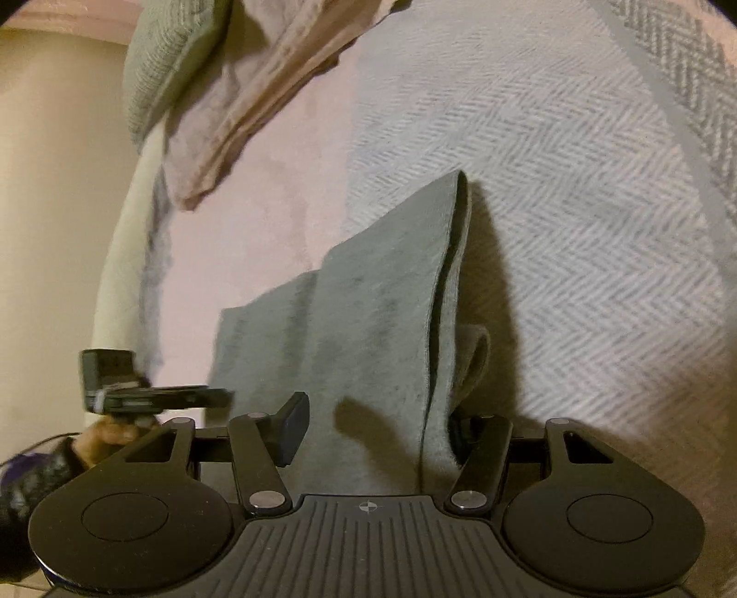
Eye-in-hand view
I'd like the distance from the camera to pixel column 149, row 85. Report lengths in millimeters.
about 362 millimeters
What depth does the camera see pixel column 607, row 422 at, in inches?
about 3.8 inches
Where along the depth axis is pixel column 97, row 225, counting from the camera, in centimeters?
about 102.8 centimeters
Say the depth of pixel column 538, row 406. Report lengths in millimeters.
about 119 millimeters
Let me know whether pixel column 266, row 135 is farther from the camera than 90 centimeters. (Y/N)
N
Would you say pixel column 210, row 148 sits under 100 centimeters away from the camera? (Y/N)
Y
